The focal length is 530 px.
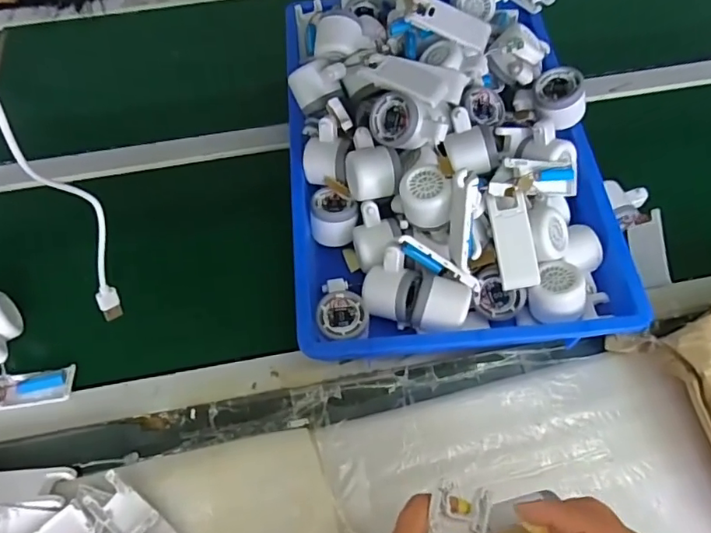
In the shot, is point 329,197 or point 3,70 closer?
point 329,197

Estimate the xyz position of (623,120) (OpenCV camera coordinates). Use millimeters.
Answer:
(983, -538, 1933)

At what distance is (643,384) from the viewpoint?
55.8cm

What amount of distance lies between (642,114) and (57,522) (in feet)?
6.729

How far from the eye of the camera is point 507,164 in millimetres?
590

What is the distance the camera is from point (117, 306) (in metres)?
0.397

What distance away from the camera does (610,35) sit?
120.9 cm

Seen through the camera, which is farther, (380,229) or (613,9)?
(613,9)

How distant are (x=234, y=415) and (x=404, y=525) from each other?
28.4 cm

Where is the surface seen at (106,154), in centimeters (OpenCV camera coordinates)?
(-36.3, -16.4, 77.0)

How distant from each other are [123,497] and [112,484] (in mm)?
17

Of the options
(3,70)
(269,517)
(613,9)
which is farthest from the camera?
(613,9)

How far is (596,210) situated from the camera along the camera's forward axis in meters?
0.614

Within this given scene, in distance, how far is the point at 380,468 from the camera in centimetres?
54.1

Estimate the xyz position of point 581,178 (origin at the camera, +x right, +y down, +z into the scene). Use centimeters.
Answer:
(27.1, -10.6, 63.1)

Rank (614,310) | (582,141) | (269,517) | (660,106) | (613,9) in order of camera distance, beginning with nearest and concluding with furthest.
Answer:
(269,517)
(614,310)
(582,141)
(613,9)
(660,106)

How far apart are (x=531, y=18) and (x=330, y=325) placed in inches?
21.37

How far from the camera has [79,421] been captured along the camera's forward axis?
565 mm

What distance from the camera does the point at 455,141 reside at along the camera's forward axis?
61.1cm

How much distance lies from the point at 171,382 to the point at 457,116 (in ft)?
1.454

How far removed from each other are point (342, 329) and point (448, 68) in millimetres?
332

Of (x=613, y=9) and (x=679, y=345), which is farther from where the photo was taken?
(x=613, y=9)

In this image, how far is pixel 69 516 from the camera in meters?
0.502
